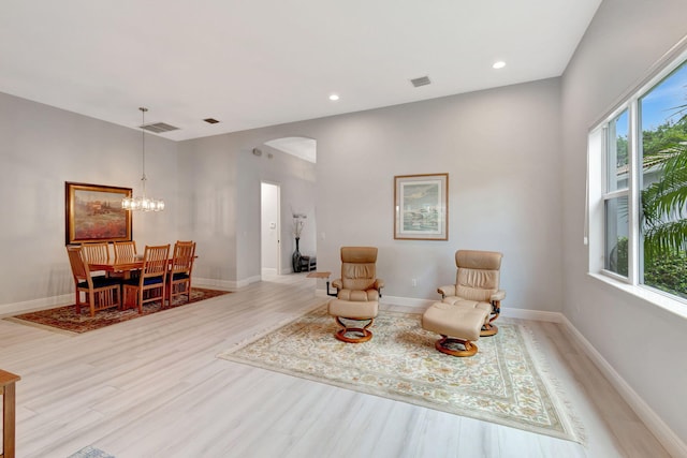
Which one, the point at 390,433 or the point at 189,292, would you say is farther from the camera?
the point at 189,292

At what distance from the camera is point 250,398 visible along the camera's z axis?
241cm

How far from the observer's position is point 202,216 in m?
7.01

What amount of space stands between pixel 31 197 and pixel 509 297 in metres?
7.57

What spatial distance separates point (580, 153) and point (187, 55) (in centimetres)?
464

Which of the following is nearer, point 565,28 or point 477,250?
point 565,28

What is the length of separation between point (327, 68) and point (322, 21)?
88cm

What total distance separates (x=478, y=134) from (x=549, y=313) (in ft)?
9.01

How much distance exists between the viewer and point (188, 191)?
7.12m

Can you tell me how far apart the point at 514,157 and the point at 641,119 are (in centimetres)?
208

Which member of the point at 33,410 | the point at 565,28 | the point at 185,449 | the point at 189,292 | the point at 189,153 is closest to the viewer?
the point at 185,449

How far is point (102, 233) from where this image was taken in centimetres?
573

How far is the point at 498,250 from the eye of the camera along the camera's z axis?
4.50m

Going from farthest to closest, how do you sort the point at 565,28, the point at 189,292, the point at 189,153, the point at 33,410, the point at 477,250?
the point at 189,153 → the point at 189,292 → the point at 477,250 → the point at 565,28 → the point at 33,410

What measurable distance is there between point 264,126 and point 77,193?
138 inches

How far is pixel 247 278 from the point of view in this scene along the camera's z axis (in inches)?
274

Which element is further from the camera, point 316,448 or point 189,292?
point 189,292

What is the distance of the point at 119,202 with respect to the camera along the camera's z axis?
6.04 meters

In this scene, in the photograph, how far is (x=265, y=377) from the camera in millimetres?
2750

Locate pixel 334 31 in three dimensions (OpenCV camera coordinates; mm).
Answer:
(-94, -2038, 3164)

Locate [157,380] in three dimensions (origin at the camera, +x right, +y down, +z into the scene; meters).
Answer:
(-1.63, 1.33, 2.69)

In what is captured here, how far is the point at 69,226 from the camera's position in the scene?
17.5 ft

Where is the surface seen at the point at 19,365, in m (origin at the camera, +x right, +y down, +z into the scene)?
(-3.11, 1.31, 2.95)
